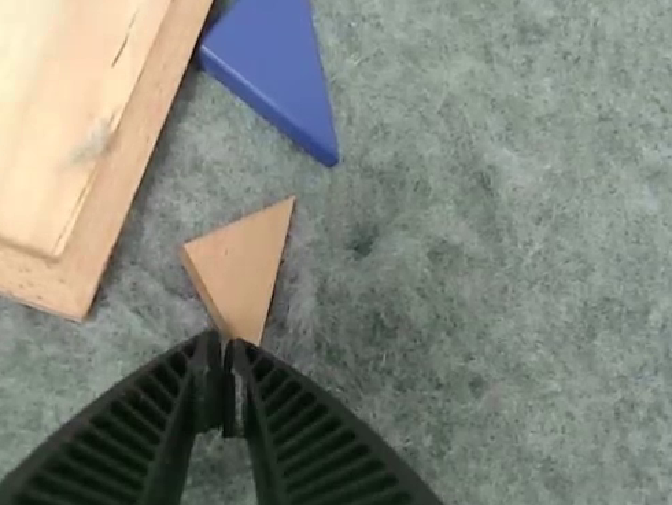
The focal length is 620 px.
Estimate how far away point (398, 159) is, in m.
0.184
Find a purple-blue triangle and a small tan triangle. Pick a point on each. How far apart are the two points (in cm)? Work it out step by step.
Purple-blue triangle: at (277, 56), depth ≈ 16.9 cm
Small tan triangle: at (240, 262), depth ≈ 15.5 cm
Difference across the image ≈ 5.7 cm
Depth difference = 16.9 - 15.5 = 1.4 cm
Total distance = sqrt(difference across the image^2 + depth difference^2) = sqrt(5.7^2 + 1.4^2) = 5.9 cm
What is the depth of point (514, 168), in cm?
19.8
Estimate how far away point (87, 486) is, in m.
0.089
